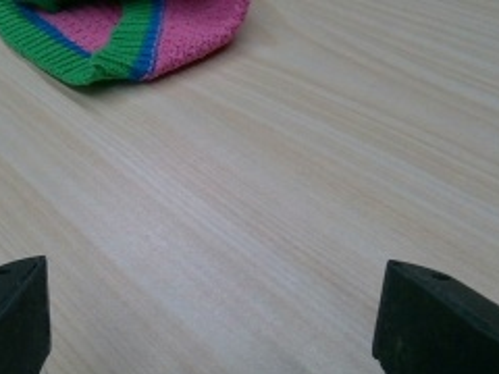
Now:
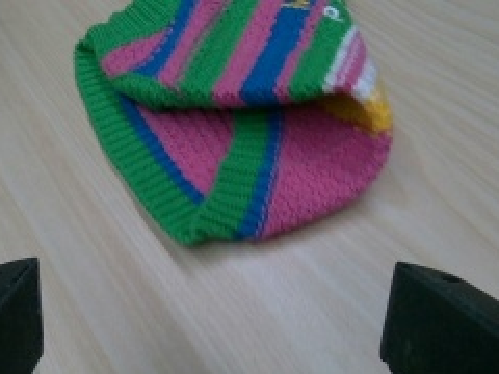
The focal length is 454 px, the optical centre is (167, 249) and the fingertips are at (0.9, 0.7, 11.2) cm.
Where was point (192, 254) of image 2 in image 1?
[95, 99]
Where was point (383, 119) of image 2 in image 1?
out of view
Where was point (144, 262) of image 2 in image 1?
[52, 111]
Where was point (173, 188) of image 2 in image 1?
[73, 55]
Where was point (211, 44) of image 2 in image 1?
out of view
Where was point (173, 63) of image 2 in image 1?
out of view
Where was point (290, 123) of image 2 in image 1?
[171, 1]
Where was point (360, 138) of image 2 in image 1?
[229, 1]
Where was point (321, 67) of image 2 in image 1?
out of view
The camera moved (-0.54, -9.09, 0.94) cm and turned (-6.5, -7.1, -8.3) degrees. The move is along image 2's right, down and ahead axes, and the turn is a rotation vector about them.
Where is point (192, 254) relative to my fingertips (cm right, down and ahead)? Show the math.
In image 1: (95, 99)
Lens distortion: small
With the camera's turn undone = (95, 99) rotated by (6.5, 7.1, 8.3) degrees = (177, 36)
Shift in y = 36 − 254 = -218 px
Pixels from centre = 36 − 249 = -213 px
Depth = (focal length × move down − pixels from centre × move ahead) / shift = (454 × (-9.09) − (-213) × 0.94) / (-218) = (-4126.86 − (-200.22)) / (-218) = -3926.64 / (-218) = 18.0 cm
Right of the camera = (x − centre x) × depth / focal length = (192 − 167) × 18.0 / 454 = 1.0 cm
Down from the camera = (y − centre y) × depth / focal length = (254 − 249) × 18.0 / 454 = 0.2 cm
From the fingertips = (right, down, depth) − fingertips = (1.0, 0.2, 18.0) − (0.9, 0.7, 11.2) = (0.1, -0.5, 6.8) cm
Is that point where the fingertips would close? no
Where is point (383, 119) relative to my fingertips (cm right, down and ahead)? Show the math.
In image 1: out of view, so can't triangulate
Estimated depth ≈ 18.3 cm
Right of the camera = (x − centre x) × depth / focal length = (383 − 167) × 18.3 / 454 = 8.7 cm
Down from the camera = (y − centre y) × depth / focal length = (119 − 249) × 18.3 / 454 = -5.2 cm
From the fingertips = (right, down, depth) − fingertips = (8.7, -5.2, 18.3) − (0.9, 0.7, 11.2) = (7.8, -5.9, 7.1) cm
Is that point where the fingertips would close? no
